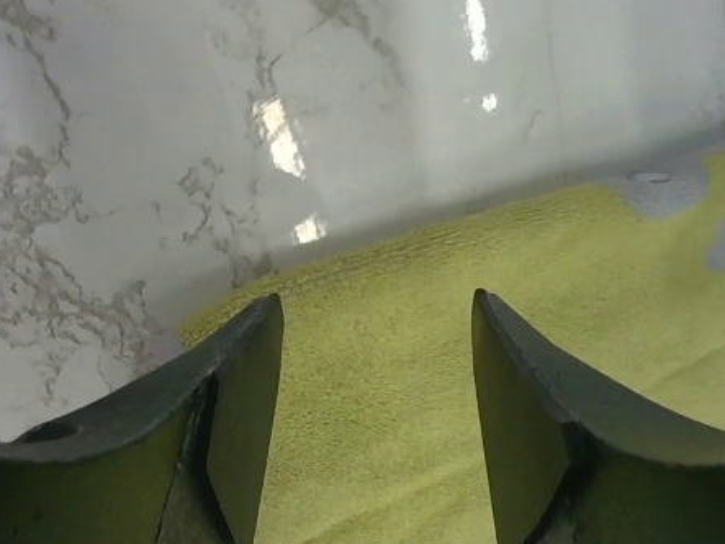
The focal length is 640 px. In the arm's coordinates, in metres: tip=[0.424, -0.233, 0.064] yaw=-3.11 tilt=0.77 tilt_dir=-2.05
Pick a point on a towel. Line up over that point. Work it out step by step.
Towel: at (642, 269)
Where the gripper would land: (318, 265)
Gap right in the image ≈ 0.129 m
Gap up in the image ≈ -0.020 m
Image right, in the arm's axes = (cos(yaw), sin(yaw)) = (cos(-3.11), sin(-3.11)) = (-1.000, -0.032)
Image up, in the arm's axes = (-sin(yaw), cos(yaw)) = (0.032, -1.000)
Move = gap right * image right + gap up * image up = 0.129 * (-1.000, -0.032) + (-0.020) * (0.032, -1.000) = (-0.130, 0.016) m
New position = tip + move = (0.424, -0.233) + (-0.130, 0.016) = (0.294, -0.217) m
Distance to move = sqrt((-0.130)^2 + 0.016^2) = 0.131 m
Already lined up (within 0.02 m)? 0.131 >= 0.02, so no
